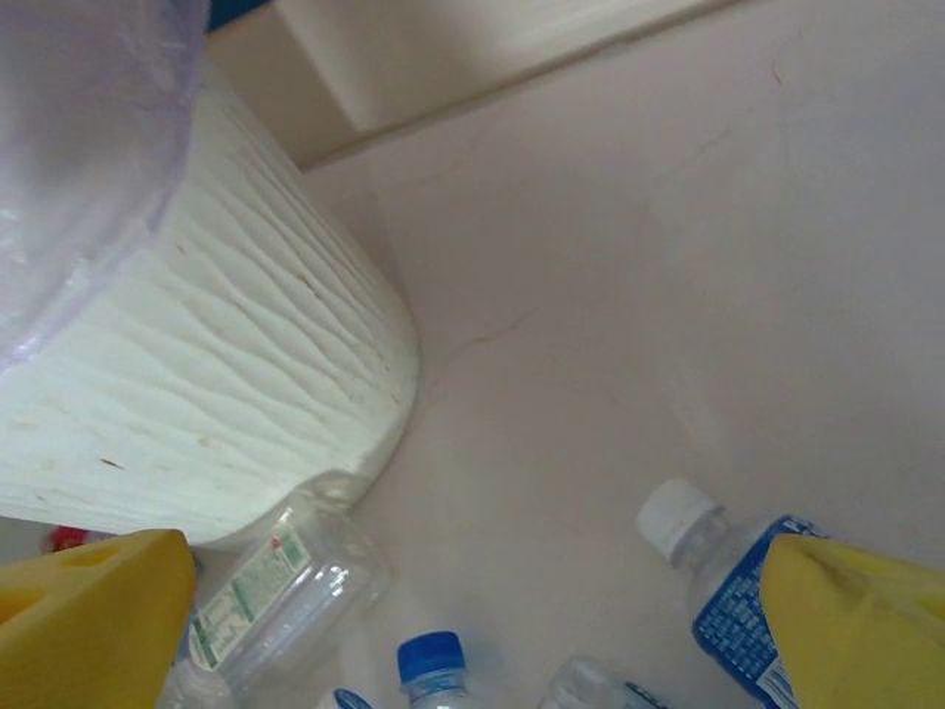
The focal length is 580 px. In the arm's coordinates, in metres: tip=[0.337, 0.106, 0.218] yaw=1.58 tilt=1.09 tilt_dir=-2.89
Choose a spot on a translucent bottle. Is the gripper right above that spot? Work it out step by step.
Translucent bottle: pixel (306, 579)
Spot straight below the gripper: (671, 662)
Error right in the image ≈ -0.155 m
Error up in the image ≈ 0.035 m
Image right, in the arm's axes = (cos(yaw), sin(yaw)) = (cos(1.58), sin(1.58)) = (-0.009, 1.000)
Image up, in the arm's axes = (-sin(yaw), cos(yaw)) = (-1.000, -0.009)
Move = error right · image right + error up · image up = -0.155 · (-0.009, 1.000) + 0.035 · (-1.000, -0.009) = (-0.034, -0.155) m
Goal = tip + move = (0.337, 0.106) + (-0.034, -0.155) = (0.303, -0.049) m
Length of the move = √((-0.034)² + (-0.155)²) = 0.159 m
Lined up (within 0.02 m)? 0.159 ≥ 0.02, so no
